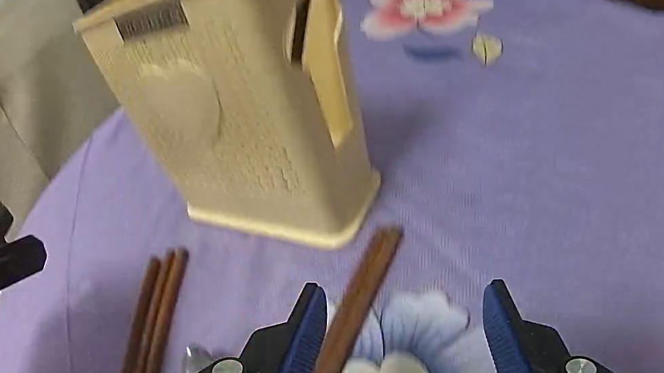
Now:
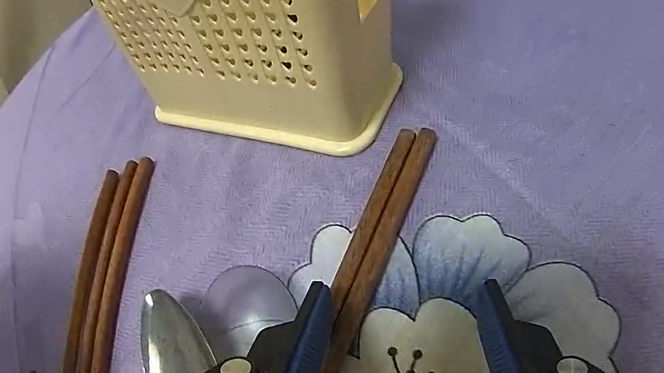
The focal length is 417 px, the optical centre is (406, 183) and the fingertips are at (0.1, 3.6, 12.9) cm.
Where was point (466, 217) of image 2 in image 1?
[422, 292]
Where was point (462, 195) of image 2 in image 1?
[420, 275]
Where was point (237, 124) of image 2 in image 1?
[252, 223]
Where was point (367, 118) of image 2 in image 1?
[351, 218]
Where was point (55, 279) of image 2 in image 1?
[107, 337]
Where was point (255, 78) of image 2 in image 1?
[262, 191]
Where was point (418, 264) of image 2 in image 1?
[384, 327]
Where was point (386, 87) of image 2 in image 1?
[365, 191]
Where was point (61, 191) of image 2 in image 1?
[110, 269]
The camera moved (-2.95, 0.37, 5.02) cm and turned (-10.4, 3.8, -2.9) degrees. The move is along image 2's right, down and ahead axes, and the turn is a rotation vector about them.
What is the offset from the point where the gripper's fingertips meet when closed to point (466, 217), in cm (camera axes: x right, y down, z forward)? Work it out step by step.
Match in image 1: (422, 292)
Lens distortion: small
Corrected for the turn = (422, 292) rotated by (10.4, -3.8, 2.9) degrees = (391, 214)
Parallax in x = 391 − 466 = -75 px
Pixels from centre = 391 − 406 = -15 px
Depth = (focal length × move right − pixels from centre × move ahead) / parallax = (417 × (-2.95) − (-15) × 5.02) / (-75) = (-1230.15 − (-75.3)) / (-75) = -1154.85 / (-75) = 15.4 cm
Right of the camera = (x − centre x) × depth / focal length = (466 − 406) × 15.4 / 417 = 2.2 cm
Down from the camera = (y − centre y) × depth / focal length = (217 − 183) × 15.4 / 417 = 1.3 cm
Offset = (right, down, depth) − fingertips = (2.2, 1.3, 15.4) − (0.1, 3.6, 12.9) = (2.1, -2.3, 2.5) cm
Between the fingers? no
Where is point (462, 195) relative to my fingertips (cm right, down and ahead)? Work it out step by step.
Match in image 1: (420, 275)
Lens distortion: small
Corrected for the turn = (420, 275) rotated by (10.4, -3.8, 2.9) degrees = (390, 198)
Parallax in x = 390 − 462 = -72 px
Pixels from centre = 390 − 406 = -16 px
Depth = (focal length × move right − pixels from centre × move ahead) / parallax = (417 × (-2.95) − (-16) × 5.02) / (-72) = (-1230.15 − (-80.32)) / (-72) = -1149.83 / (-72) = 16.0 cm
Right of the camera = (x − centre x) × depth / focal length = (462 − 406) × 16.0 / 417 = 2.1 cm
Down from the camera = (y − centre y) × depth / focal length = (195 − 183) × 16.0 / 417 = 0.5 cm
Offset = (right, down, depth) − fingertips = (2.1, 0.5, 16.0) − (0.1, 3.6, 12.9) = (2.0, -3.1, 3.1) cm
Between the fingers? no
